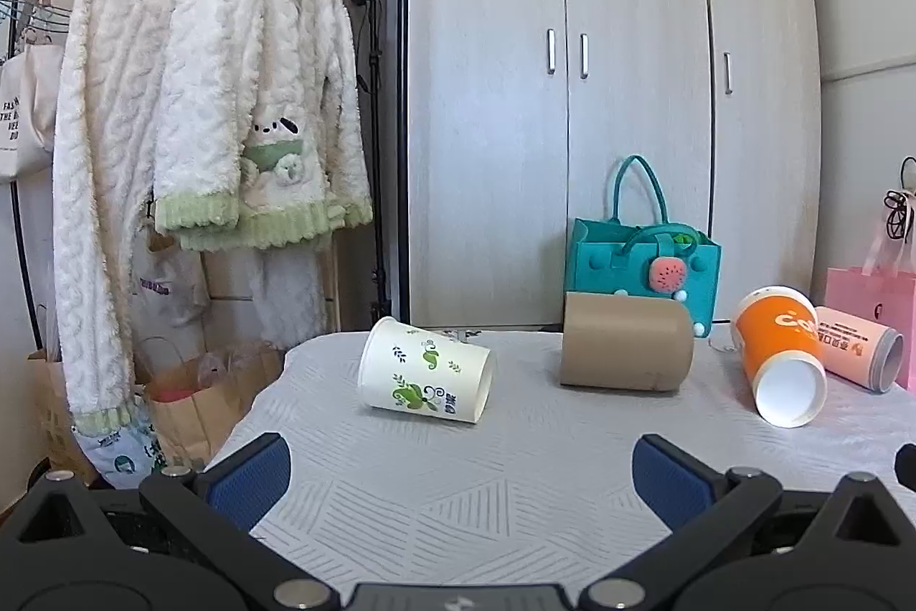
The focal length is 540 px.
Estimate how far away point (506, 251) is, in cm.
110.3
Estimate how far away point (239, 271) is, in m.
1.200
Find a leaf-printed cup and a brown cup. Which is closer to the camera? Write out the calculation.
Leaf-printed cup: pixel (425, 369), depth ~ 34.5 cm
Brown cup: pixel (625, 350), depth ~ 38.6 cm
Compare the depths: 34.5 < 38.6
Closer: leaf-printed cup
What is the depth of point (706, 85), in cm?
102.6
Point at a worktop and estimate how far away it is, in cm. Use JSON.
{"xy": [521, 516], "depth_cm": 26.3}
